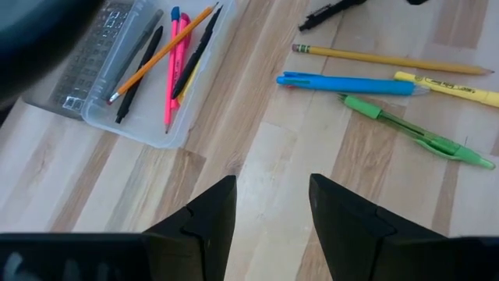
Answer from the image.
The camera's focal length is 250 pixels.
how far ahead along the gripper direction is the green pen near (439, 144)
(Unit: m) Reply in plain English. In the gripper's forward direction, the gap from the tips to the green pen near (439, 144) measures 0.112m.
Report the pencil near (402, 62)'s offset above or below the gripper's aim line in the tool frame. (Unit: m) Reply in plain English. The up/down move of the end effector in its own frame that lines it up with the pencil near (402, 62) is 0.046m up.
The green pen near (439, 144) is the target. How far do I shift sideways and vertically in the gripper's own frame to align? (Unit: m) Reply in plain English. Aligning the claw with the green pen near (439, 144) in the end effector's frame takes 0.156m right and 0.022m down.
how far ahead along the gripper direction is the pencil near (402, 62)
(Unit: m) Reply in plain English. In the gripper's forward direction, the gap from the tips to the pencil near (402, 62) measures 0.170m.
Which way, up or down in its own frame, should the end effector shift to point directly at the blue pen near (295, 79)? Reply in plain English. For pointing at the blue pen near (295, 79), the required vertical shift in the end effector's frame is up.
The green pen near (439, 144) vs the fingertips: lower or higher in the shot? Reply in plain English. In the shot, the green pen near (439, 144) appears higher than the fingertips.
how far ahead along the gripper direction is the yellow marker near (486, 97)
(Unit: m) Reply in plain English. In the gripper's forward direction, the gap from the tips to the yellow marker near (486, 97) measures 0.126m.
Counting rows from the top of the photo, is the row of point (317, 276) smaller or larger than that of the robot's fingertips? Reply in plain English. The row number is larger for point (317, 276).
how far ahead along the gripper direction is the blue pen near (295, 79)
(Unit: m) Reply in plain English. In the gripper's forward direction, the gap from the tips to the blue pen near (295, 79) measures 0.182m.
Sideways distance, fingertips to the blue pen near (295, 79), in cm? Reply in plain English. Centering the tool tip on the blue pen near (295, 79) calls for a sideways translation of 3.6cm right.
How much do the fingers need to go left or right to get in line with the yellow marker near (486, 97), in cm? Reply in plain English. The TCP must translate sideways to align with the yellow marker near (486, 97), by 19.8cm right.
